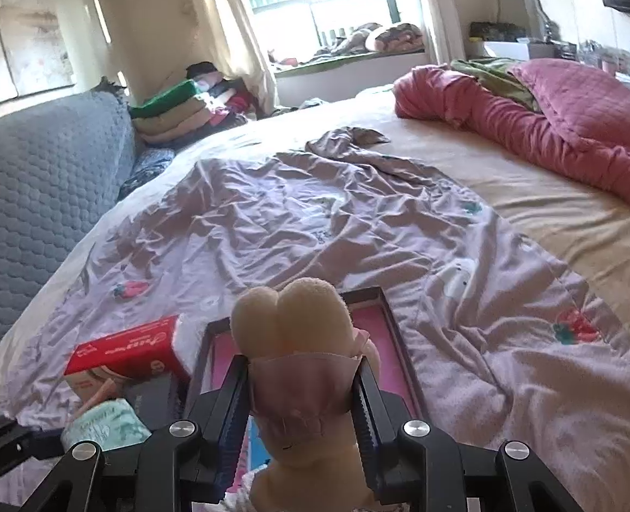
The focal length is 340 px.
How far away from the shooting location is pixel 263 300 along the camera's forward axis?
0.115 m

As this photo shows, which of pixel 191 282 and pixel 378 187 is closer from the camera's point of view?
pixel 191 282

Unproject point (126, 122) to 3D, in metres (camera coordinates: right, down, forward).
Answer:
(-1.056, -0.776, 1.590)

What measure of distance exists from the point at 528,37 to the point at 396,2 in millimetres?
1559

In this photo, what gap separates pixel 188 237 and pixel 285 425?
66.1 centimetres

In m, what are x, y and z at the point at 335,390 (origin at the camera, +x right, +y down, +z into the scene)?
(0.007, 0.043, 0.102)

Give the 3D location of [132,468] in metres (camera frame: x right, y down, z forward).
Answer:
(-0.044, 0.050, 0.060)

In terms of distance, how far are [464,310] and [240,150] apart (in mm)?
1161

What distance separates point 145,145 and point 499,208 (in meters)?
1.884

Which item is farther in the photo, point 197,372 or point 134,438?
point 197,372

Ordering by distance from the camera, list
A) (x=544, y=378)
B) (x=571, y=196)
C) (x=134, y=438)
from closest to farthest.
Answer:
(x=134, y=438) < (x=544, y=378) < (x=571, y=196)

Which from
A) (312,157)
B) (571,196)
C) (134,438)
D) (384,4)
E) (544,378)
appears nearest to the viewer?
(134,438)

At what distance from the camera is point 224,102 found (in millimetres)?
2087

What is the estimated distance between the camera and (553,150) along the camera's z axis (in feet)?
1.916

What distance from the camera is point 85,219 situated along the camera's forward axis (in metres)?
1.065

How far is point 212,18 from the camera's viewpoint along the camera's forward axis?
82.87 inches

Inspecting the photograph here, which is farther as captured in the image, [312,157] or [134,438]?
[312,157]

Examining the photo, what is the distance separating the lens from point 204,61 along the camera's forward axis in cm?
239.3

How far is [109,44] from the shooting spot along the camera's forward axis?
1.887 metres

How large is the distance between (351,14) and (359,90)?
112.4 cm

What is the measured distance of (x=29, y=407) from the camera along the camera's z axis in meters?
0.368

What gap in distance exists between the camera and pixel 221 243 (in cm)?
64.2

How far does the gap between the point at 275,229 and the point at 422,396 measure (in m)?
0.455
